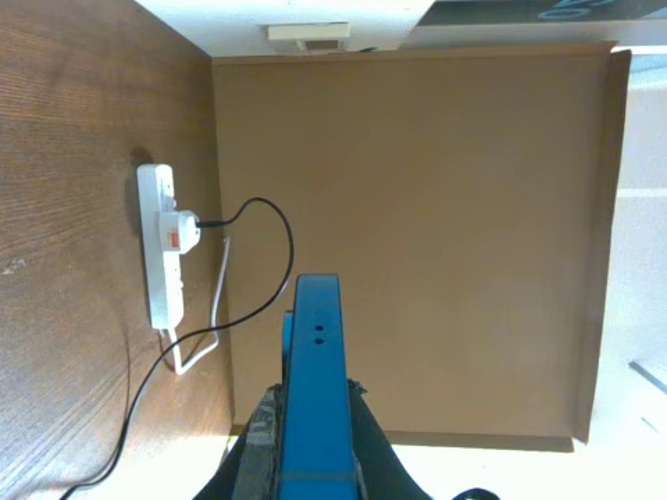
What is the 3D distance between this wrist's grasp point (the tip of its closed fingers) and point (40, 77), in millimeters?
379

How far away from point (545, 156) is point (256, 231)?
1.965 ft

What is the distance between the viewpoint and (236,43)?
76.2cm

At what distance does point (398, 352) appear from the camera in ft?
3.258

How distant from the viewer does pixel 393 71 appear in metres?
0.878

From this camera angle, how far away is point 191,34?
2.264ft

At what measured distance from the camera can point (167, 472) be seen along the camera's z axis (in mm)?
609

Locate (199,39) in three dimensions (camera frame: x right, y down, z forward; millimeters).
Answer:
(-222, -347, 733)

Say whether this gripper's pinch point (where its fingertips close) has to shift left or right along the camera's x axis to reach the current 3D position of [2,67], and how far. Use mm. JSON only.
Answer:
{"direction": "left", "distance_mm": 226}

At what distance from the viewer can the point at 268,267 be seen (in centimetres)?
96.1

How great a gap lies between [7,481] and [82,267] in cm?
17.7

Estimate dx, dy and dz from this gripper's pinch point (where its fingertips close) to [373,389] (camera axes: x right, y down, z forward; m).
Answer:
(0.092, 0.280, 0.920)

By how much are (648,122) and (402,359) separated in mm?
1807

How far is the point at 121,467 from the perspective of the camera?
18.62 inches

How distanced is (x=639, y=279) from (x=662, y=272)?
0.106m

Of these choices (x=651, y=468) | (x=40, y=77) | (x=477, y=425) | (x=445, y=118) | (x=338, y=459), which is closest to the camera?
(x=338, y=459)

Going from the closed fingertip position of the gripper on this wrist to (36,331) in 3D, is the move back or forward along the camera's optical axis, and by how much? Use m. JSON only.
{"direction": "forward", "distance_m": 0.242}

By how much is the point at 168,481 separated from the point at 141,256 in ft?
1.052

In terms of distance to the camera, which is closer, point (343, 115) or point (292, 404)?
point (292, 404)

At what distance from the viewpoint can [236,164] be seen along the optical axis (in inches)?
36.27

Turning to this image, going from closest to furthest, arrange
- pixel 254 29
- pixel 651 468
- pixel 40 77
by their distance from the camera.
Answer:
pixel 40 77 < pixel 254 29 < pixel 651 468

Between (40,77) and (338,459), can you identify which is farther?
(40,77)

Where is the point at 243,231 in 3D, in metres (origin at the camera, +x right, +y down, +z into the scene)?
(-0.190, -0.039, 0.948)

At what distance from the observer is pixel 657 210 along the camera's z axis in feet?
7.479

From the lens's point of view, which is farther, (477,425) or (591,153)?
(477,425)

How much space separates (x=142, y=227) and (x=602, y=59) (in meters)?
0.876

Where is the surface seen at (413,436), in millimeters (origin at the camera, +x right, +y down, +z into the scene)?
(180, 425, 1029)
